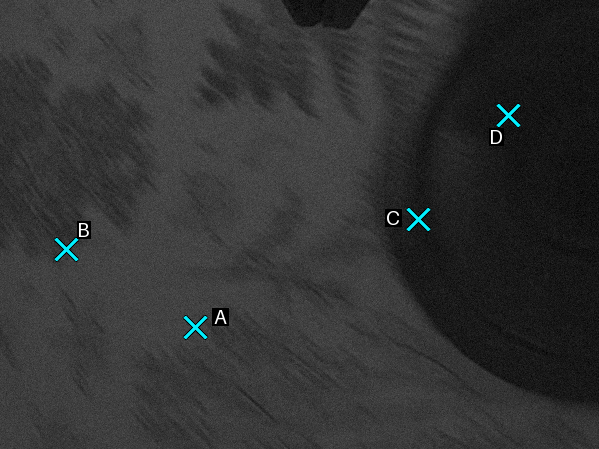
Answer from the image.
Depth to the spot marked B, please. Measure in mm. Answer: That's 264 mm.
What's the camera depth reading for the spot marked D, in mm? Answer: 204 mm from the camera.
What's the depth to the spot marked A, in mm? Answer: 246 mm.
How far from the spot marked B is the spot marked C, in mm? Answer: That's roughly 119 mm.
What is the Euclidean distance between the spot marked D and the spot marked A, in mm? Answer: Best guess: 112 mm.
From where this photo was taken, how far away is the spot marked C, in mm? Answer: About 215 mm.
